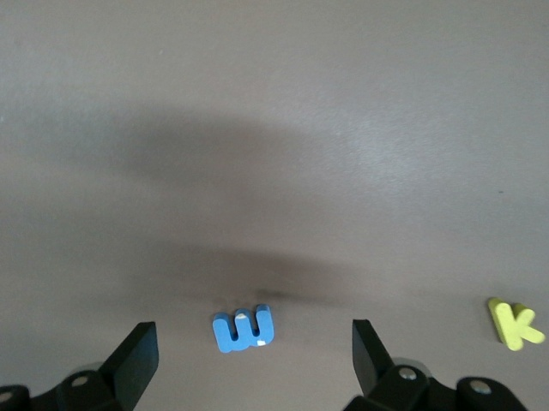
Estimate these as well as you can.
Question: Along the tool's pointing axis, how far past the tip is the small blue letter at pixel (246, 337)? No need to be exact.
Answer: 4 centimetres

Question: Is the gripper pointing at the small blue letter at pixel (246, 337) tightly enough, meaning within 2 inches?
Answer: Yes

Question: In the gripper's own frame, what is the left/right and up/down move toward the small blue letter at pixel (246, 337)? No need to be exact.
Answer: Left 1 centimetre, down 3 centimetres

